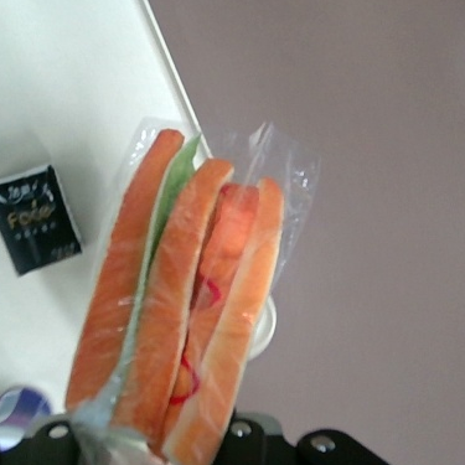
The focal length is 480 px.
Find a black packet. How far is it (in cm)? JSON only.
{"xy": [32, 220], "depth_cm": 35.8}
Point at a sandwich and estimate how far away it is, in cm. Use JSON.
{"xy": [184, 292], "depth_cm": 12.9}
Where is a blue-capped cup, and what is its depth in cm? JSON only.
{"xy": [16, 406], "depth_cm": 37.4}
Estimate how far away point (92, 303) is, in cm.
13.2
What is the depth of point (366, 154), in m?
0.424
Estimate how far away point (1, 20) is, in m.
0.363
